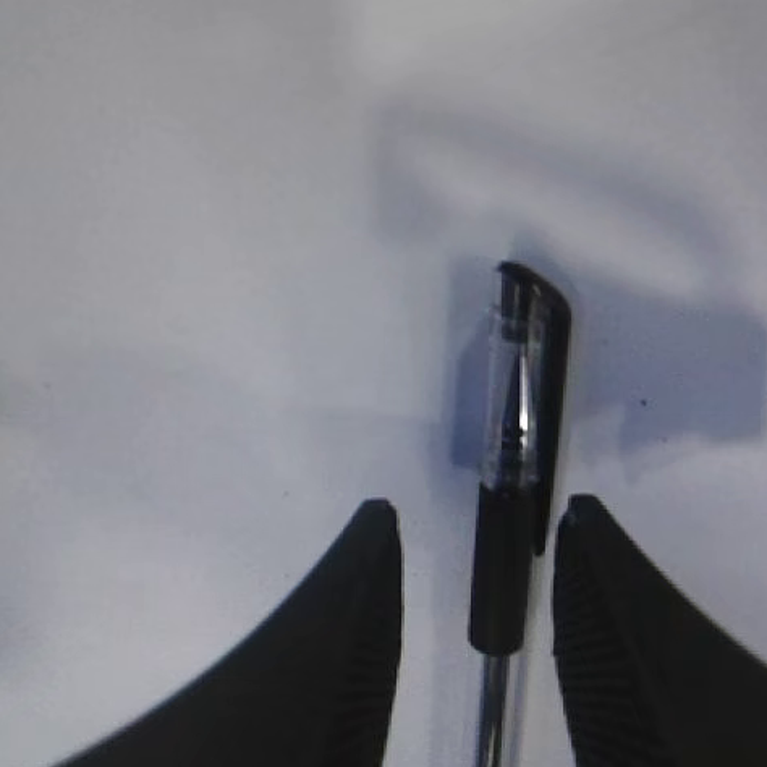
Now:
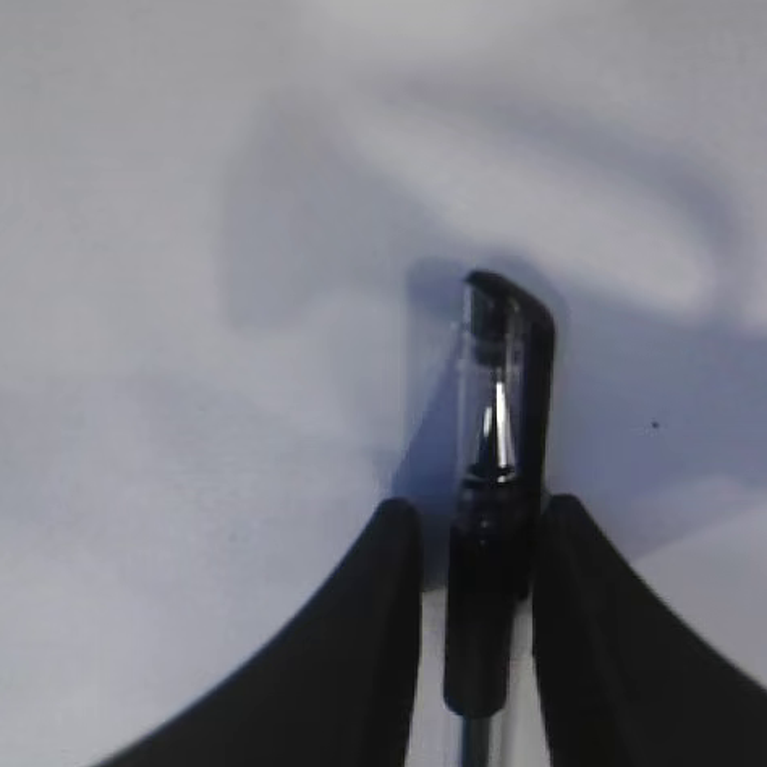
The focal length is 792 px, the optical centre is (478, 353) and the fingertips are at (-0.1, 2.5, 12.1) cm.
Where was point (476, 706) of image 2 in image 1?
[496, 645]
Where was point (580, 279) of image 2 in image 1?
[590, 269]
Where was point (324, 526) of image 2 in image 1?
[364, 483]
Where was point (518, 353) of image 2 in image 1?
[539, 332]
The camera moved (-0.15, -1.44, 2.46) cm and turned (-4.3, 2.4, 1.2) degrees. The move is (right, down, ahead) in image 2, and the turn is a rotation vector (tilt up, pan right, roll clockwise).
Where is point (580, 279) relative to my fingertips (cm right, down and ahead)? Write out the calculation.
Same point in image 1: (590, 269)
Lens distortion: small
With the camera's turn undone = (590, 269) rotated by (4.3, -2.4, -1.2) degrees = (555, 207)
Parallax in y = 207 - 279 = -72 px
Pixels from centre = 207 - 353 = -146 px
Depth = (focal length × move down - pixels from centre × move ahead) / parallax = (792 × (-1.44) - (-146) × 2.46) / (-72) = (-1140.48 - (-359.16)) / (-72) = -781.32 / (-72) = 10.9 cm
Right of the camera = (x - centre x) × depth / focal length = (580 - 478) × 10.9 / 792 = 1.4 cm
Down from the camera = (y - centre y) × depth / focal length = (279 - 353) × 10.9 / 792 = -1.0 cm
Offset = (right, down, depth) - fingertips = (1.4, -1.0, 10.9) - (-0.1, 2.5, 12.1) = (1.5, -3.5, -1.2) cm
Between the fingers? no
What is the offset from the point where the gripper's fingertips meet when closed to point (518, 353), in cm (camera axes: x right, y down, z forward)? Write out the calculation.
Same point in image 1: (539, 332)
Lens distortion: small
With the camera's turn undone = (539, 332) rotated by (4.3, -2.4, -1.2) degrees = (505, 271)
Parallax in y = 271 - 353 = -82 px
Pixels from centre = 271 - 353 = -82 px
Depth = (focal length × move down - pixels from centre × move ahead) / parallax = (792 × (-1.44) - (-82) × 2.46) / (-82) = (-1140.48 - (-201.72)) / (-82) = -938.76 / (-82) = 11.4 cm
Right of the camera = (x - centre x) × depth / focal length = (518 - 478) × 11.4 / 792 = 0.6 cm
Down from the camera = (y - centre y) × depth / focal length = (353 - 353) × 11.4 / 792 = 0.0 cm
Offset = (right, down, depth) - fingertips = (0.6, 0.0, 11.4) - (-0.1, 2.5, 12.1) = (0.7, -2.5, -0.7) cm
Between the fingers? no
